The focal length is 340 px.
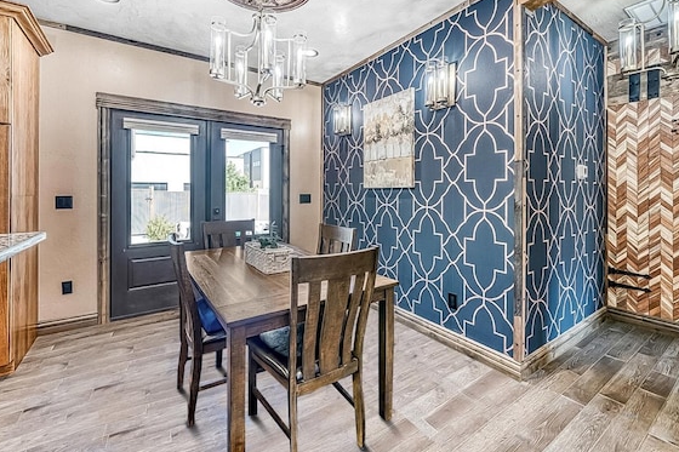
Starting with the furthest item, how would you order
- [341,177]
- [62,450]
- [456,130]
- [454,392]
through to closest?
1. [341,177]
2. [456,130]
3. [454,392]
4. [62,450]

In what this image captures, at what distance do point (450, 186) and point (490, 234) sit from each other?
0.52 metres

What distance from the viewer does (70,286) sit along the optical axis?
3.04 meters

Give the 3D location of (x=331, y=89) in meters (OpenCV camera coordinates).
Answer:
(-0.10, -1.78, 4.28)

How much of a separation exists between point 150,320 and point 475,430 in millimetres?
2994

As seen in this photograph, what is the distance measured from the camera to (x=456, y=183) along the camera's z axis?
275 centimetres

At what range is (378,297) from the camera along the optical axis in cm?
183

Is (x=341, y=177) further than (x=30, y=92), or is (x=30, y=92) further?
(x=341, y=177)

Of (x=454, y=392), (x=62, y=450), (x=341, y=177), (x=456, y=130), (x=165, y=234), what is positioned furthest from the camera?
(x=341, y=177)

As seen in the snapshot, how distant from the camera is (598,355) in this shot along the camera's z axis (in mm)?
2699

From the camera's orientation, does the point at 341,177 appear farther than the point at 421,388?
Yes

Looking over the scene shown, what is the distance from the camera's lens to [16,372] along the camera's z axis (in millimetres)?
2341

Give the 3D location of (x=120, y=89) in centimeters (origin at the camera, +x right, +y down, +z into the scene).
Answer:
(-210, -132, 313)

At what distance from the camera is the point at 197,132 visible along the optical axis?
139 inches

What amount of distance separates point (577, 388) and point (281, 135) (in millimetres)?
3665

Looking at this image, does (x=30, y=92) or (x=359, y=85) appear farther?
(x=359, y=85)

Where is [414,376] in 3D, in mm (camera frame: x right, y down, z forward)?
(515, 1035, 2385)

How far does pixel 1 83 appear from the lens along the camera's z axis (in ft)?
7.13

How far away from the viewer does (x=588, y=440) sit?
1781 millimetres

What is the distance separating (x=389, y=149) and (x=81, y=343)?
3247 millimetres

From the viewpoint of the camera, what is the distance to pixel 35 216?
9.04 ft

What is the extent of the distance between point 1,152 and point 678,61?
422 cm

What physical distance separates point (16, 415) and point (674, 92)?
17.4 ft
